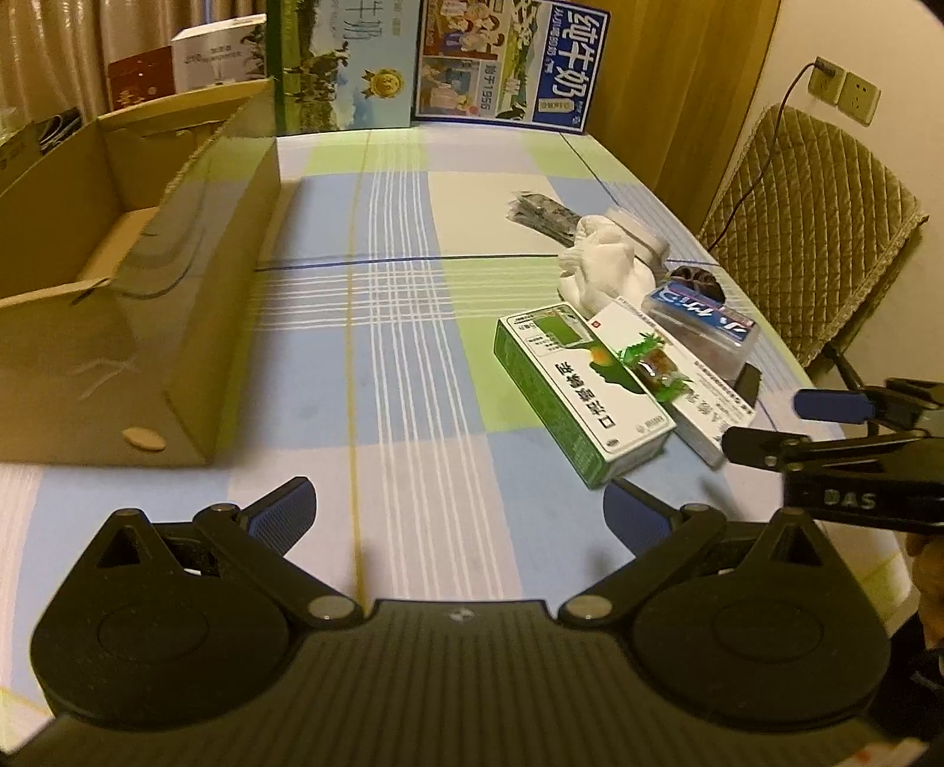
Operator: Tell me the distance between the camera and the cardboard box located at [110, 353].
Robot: 5.4 in
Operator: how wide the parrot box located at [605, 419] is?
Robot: 2.3 in
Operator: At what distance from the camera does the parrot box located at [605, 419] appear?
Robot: 8.9 in
